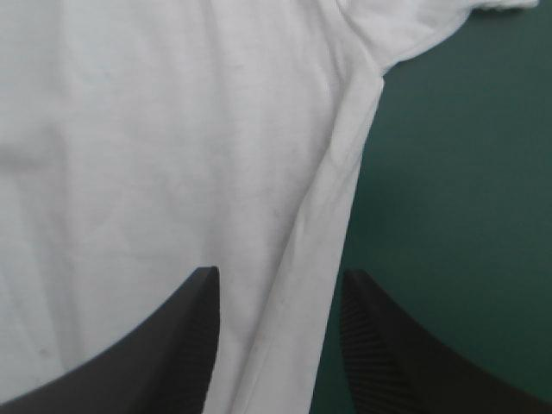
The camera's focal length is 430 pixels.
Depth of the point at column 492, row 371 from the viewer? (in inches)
7.3
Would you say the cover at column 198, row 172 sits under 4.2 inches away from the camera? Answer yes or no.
no
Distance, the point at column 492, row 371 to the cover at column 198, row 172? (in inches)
6.0
